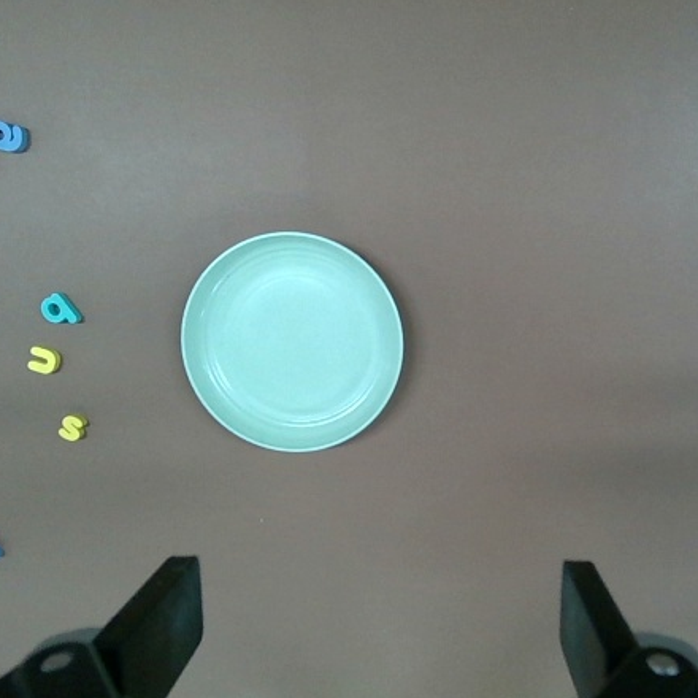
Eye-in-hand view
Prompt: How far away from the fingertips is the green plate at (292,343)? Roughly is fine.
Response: 0.42 m

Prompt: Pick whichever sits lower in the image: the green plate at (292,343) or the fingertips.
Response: the fingertips

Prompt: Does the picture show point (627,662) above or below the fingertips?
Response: below

